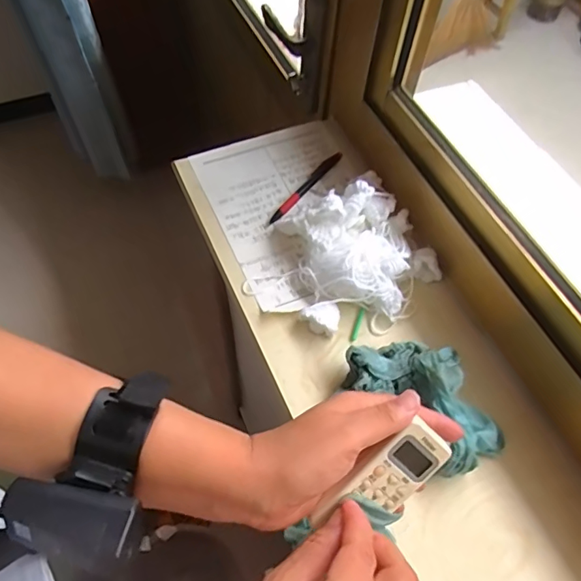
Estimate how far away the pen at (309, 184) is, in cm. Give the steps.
Edges: (267, 224), (340, 152)
Real size across the view ~ 12.2 cm
Apparent size = sqrt((340 - 267)**2 + (224 - 152)**2) = 103 px
Focal length ~ 490 px
Distance = focal length * real size / apparent size = 490 * 12.2 / 103 = 58.0 cm
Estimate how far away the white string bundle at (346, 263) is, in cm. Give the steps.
Edges: (267, 311), (406, 209)
Real size across the view ~ 17.8 cm
Apparent size = sqrt((406 - 267)**2 + (311 - 209)**2) = 172 px
Distance = focal length * real size / apparent size = 490 * 17.8 / 172 = 50.7 cm
